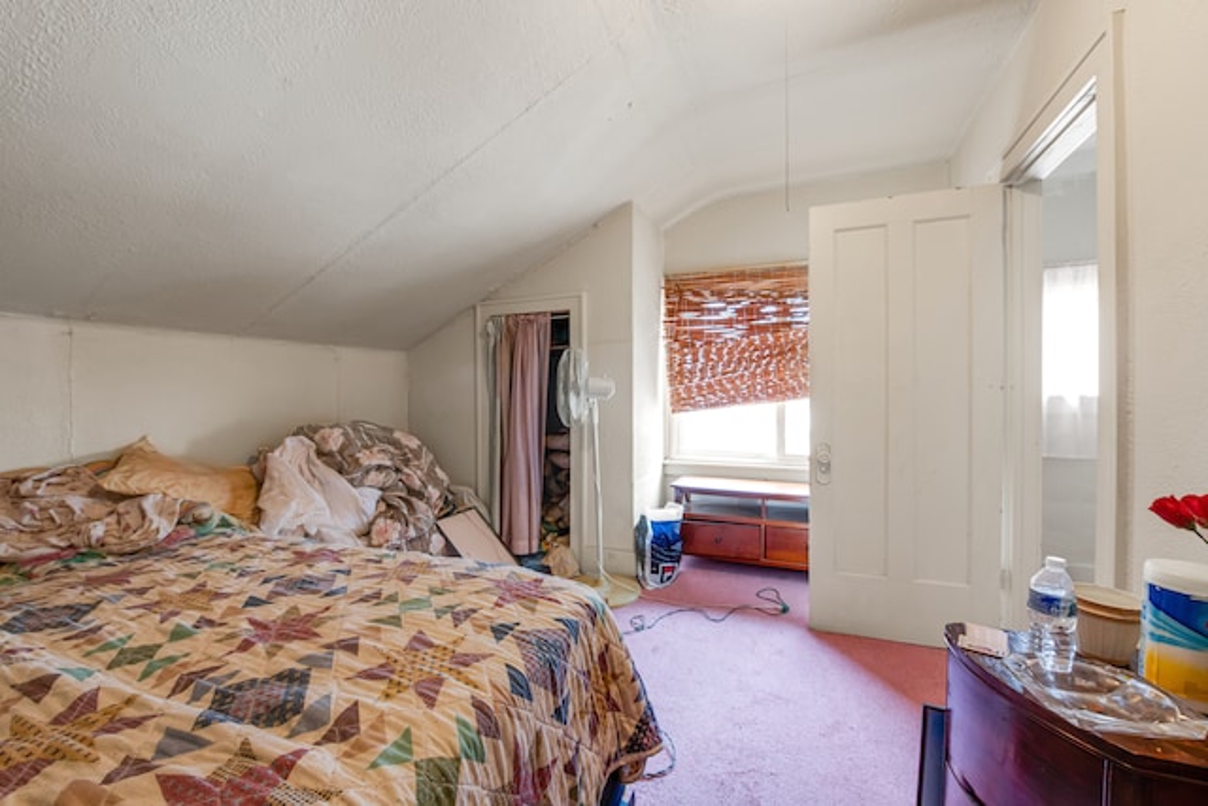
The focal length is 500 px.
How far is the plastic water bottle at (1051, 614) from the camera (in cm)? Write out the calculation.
Edges: (1051, 555), (1051, 673)
True size ≈ 22.1 cm
Size in the image = 673 − 555 = 118 px
Depth = focal length × true size ÷ size in the image = 500 × 22.1 ÷ 118 = 93.6 cm
